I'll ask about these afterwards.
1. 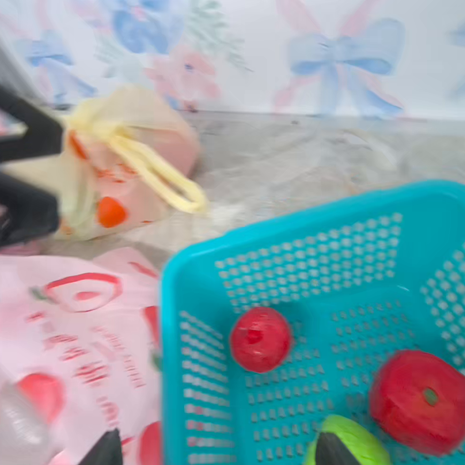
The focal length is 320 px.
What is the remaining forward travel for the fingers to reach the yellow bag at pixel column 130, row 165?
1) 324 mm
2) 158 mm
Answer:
1)
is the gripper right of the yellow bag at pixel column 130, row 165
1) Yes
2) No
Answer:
1)
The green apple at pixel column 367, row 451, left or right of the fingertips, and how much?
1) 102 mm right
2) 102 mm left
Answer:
1)
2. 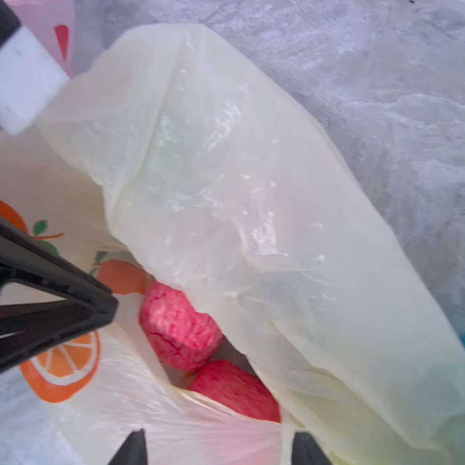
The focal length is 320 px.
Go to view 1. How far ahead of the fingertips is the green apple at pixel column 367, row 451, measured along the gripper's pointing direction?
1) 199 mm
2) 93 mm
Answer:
2)
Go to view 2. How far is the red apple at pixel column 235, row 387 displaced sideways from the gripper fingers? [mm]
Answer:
4 mm right
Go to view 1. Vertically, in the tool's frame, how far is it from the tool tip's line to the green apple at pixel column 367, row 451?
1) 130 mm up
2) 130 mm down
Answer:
2)
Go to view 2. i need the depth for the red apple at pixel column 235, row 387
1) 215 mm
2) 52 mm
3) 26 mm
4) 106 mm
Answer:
1)
